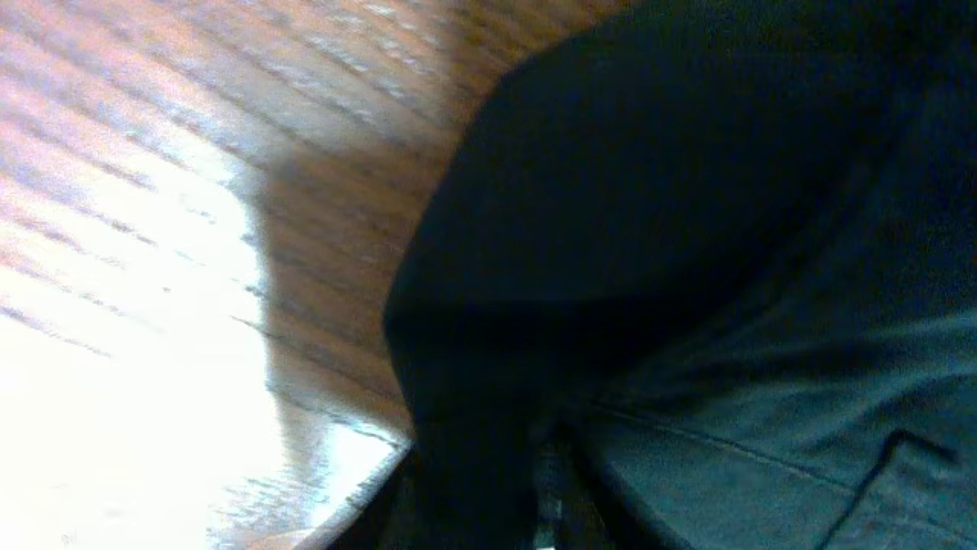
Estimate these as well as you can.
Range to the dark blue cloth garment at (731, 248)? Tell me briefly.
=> Close to 8.7 centimeters.
